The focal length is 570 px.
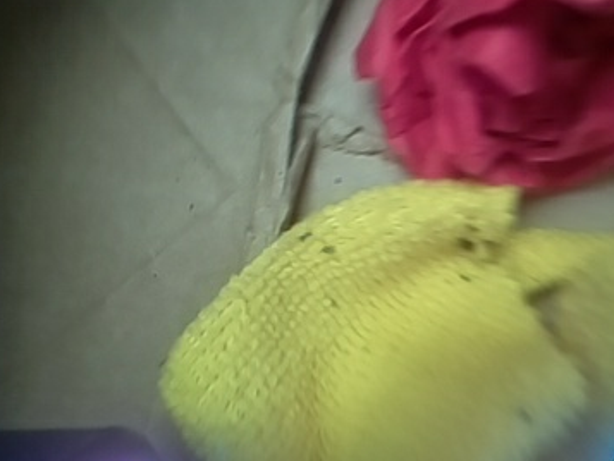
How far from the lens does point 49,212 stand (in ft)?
0.439

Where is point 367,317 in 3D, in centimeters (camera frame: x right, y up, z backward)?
(1.0, -1.4, -9.3)

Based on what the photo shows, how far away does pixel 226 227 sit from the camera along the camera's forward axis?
0.405ft

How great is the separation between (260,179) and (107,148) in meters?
0.037

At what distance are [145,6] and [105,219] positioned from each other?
48 millimetres

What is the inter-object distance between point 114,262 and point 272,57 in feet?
0.185

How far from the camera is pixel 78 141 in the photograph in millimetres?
133

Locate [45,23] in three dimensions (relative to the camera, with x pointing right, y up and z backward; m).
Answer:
(-0.061, 0.048, -0.137)

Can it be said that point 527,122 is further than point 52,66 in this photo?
No

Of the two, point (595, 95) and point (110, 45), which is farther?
point (110, 45)

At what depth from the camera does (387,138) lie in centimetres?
11.0

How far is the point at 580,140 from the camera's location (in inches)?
3.57

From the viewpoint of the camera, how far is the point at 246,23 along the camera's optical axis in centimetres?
12.4

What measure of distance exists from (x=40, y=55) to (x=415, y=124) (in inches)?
3.57

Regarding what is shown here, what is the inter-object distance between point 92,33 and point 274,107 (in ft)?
0.156

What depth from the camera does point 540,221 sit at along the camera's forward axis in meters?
0.104

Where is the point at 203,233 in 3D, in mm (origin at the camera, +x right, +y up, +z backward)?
(-22, -1, -125)

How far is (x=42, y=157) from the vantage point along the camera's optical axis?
5.32 inches

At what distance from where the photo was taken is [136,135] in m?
0.130

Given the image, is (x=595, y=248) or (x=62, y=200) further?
(x=62, y=200)

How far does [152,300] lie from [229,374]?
4.1cm
